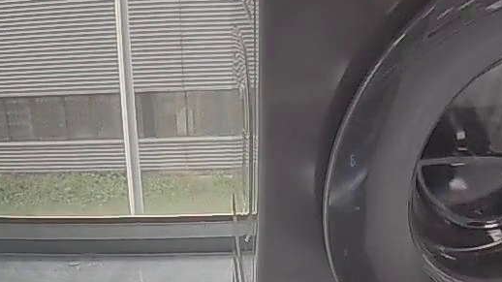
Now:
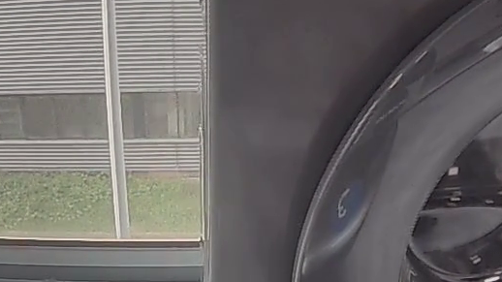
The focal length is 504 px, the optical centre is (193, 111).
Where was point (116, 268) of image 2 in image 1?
[150, 242]
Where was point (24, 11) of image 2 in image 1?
[64, 7]
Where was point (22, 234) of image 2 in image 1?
[61, 213]
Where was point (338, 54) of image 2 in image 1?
[353, 28]
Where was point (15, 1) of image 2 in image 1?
out of view
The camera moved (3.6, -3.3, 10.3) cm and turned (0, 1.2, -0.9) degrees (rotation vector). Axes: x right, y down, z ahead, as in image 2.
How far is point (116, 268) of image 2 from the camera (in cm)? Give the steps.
In image 1: (150, 242)
Lens distortion: too large to triangulate
Depth by eye ≈ 105.0 cm
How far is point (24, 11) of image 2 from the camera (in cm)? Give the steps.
In image 1: (64, 7)
Lens distortion: too large to triangulate
Depth by eye ≈ 96.0 cm
